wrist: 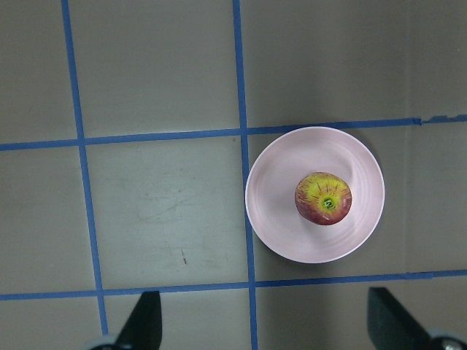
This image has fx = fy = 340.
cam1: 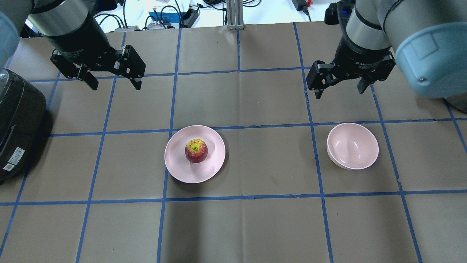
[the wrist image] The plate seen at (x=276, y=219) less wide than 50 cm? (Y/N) Y
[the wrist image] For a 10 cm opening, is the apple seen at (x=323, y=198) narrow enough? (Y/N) Y
